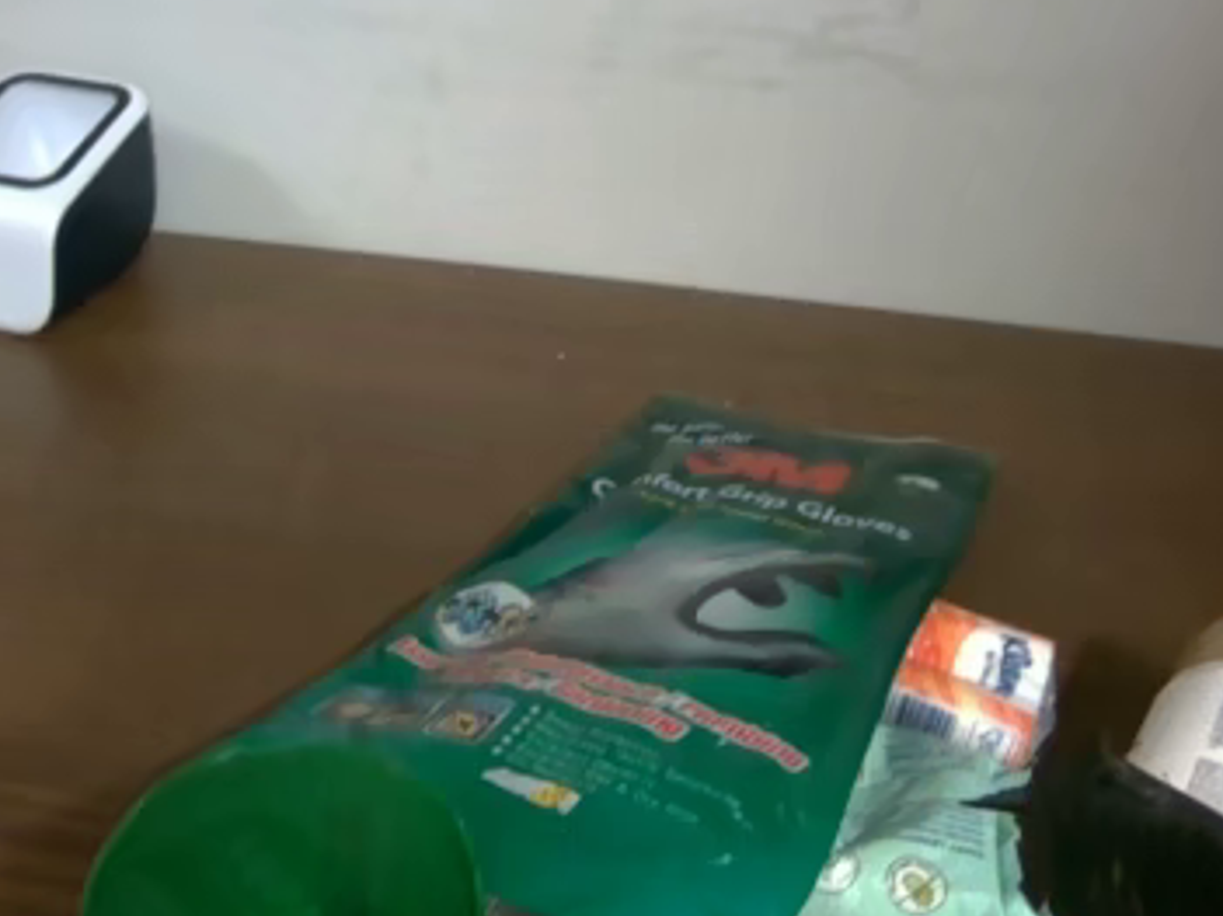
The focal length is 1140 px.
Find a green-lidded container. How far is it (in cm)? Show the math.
Position in the image: (283, 914)
Opposite edges: (88, 888), (479, 888)
Size in pixels = 479 - 88 = 391 px
True size ≈ 6.3 cm
Depth = focal length × true size / size in pixels = 1140 × 6.3 / 391 = 18.4 cm
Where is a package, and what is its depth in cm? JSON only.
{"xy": [632, 680], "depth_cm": 28.3}
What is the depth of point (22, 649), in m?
0.345
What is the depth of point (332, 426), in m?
0.469
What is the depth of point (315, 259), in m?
0.622
